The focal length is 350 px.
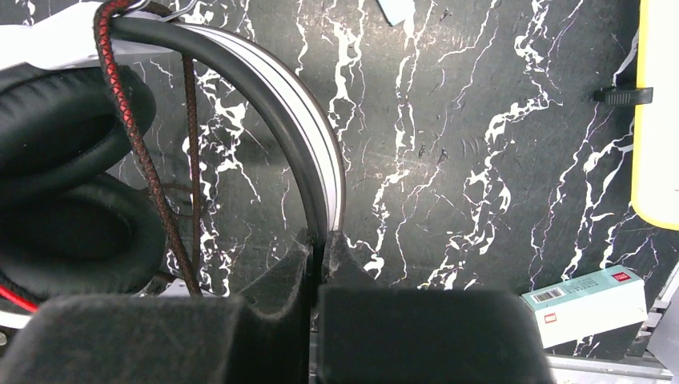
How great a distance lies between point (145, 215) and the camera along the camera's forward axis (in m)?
0.200

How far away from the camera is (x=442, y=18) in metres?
0.293

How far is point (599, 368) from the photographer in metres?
0.441

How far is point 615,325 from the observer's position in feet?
1.221

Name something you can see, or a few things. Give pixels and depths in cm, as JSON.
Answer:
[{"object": "headband", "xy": [319, 172], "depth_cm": 12.7}]

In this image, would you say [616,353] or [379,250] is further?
[616,353]

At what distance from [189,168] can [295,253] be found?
0.266 metres

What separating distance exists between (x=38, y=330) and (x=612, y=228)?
46.5cm

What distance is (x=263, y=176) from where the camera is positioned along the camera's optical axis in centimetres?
34.2

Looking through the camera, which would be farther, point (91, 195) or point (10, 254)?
point (91, 195)

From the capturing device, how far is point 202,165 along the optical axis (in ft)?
1.107

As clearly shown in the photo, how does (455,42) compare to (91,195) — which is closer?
(91,195)

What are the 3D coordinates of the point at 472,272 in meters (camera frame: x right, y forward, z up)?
(0.148, 0.385, -0.085)

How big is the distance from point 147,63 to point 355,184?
217 millimetres

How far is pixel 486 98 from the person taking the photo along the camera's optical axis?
12.50 inches

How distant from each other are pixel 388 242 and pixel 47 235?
282 mm

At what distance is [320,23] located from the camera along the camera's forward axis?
0.963 feet

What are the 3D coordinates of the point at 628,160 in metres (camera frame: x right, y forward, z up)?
(0.286, 0.340, 0.035)
